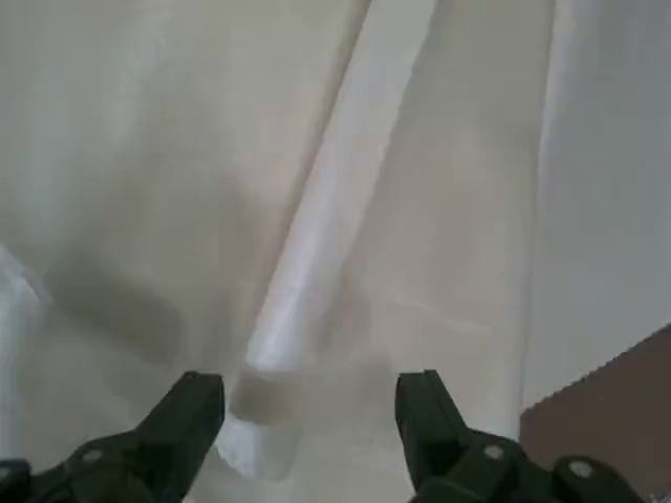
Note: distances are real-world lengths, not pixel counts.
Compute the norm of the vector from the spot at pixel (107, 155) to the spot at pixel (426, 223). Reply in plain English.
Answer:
Close to 13.5 cm.
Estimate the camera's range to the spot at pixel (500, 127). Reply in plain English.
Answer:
Looks like 19.2 cm.
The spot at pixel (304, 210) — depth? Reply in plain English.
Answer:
Its depth is about 17.0 cm.
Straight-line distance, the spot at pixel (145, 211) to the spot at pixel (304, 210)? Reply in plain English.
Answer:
6.2 cm or so.
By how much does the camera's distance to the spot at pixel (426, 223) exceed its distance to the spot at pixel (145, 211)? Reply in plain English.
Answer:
By about 3.3 cm.
